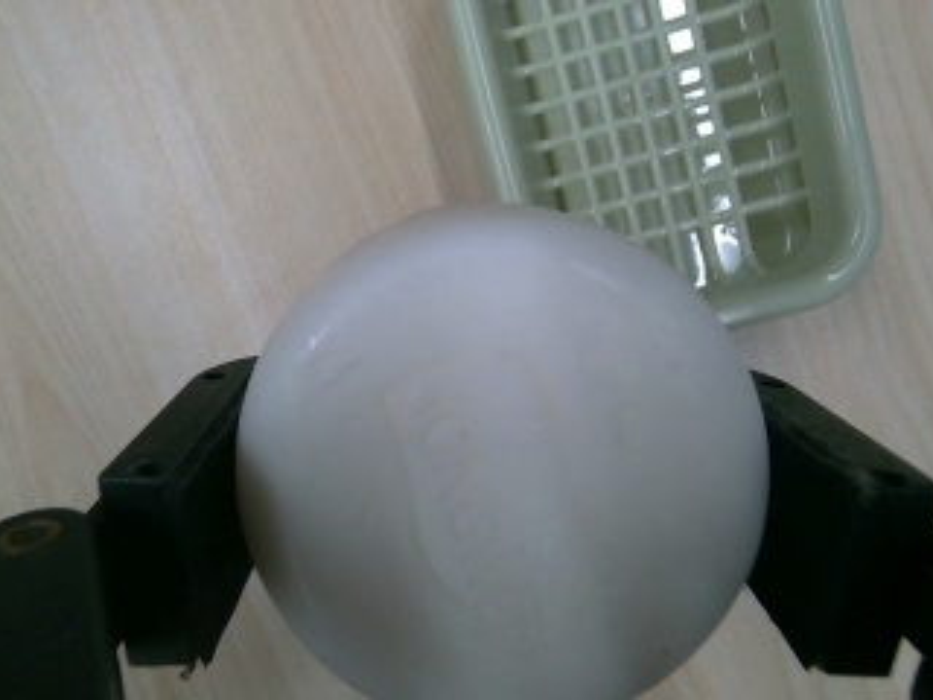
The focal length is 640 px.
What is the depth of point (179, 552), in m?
0.067
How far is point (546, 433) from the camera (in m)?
0.067
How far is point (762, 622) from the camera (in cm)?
19.1
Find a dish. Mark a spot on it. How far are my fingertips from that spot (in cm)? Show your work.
Where the fingertips would meet: pixel (469, 386), depth ≈ 11.2 cm
Dish: pixel (677, 132), depth ≈ 16.1 cm
Ahead = object depth − fingertip depth = 16.1 − 11.2 = 4.9 cm
Right of the fingertips ≈ 5.7 cm
Down from the fingertips ≈ -6.2 cm
Total distance = √(ahead² + right² + down²) = √(4.9² + 5.7² + (-6.2)²) = 9.7 cm
